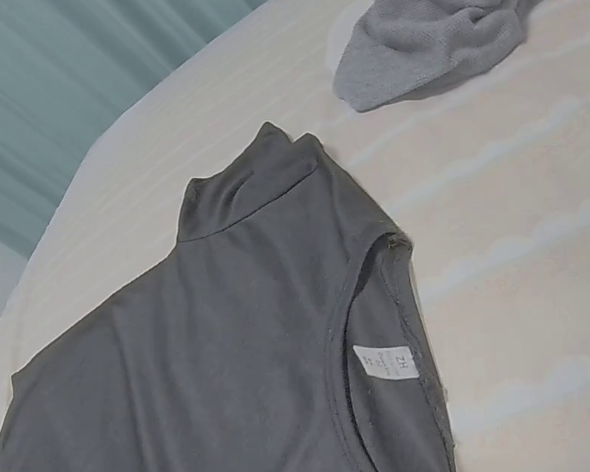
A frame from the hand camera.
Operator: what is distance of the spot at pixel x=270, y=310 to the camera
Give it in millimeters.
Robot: 271
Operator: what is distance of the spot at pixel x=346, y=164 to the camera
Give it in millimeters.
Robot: 338
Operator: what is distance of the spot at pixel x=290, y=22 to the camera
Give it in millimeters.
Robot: 771
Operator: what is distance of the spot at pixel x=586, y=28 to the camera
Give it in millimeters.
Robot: 279
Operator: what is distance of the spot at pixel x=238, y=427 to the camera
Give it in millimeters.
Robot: 222
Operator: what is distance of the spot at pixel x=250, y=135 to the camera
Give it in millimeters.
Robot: 496
